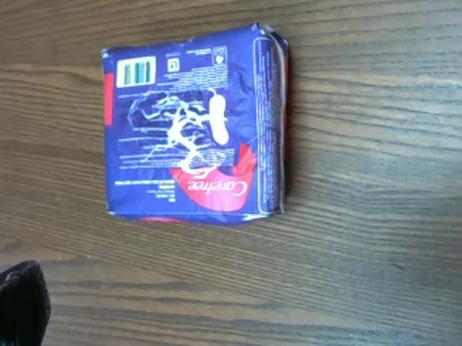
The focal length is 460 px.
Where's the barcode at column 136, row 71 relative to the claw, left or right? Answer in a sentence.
Relative to my fingers, the barcode at column 136, row 71 is on my left.
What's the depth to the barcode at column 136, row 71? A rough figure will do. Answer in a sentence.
Judging by eye, the barcode at column 136, row 71 is 31 cm from the camera.
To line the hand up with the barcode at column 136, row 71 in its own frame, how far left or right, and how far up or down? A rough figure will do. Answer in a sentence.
Aligning the claw with the barcode at column 136, row 71 in the gripper's own frame takes 9 cm to the left and 3 cm down.
